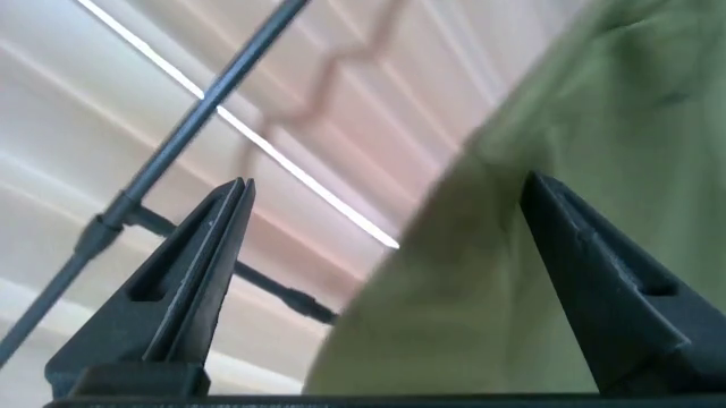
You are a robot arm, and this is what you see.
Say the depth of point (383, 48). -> approx. 73.4 centimeters
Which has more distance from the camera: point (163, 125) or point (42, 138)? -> point (163, 125)
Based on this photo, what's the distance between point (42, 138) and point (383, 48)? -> approx. 58.3 centimeters
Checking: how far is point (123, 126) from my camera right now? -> approx. 58.8 centimeters
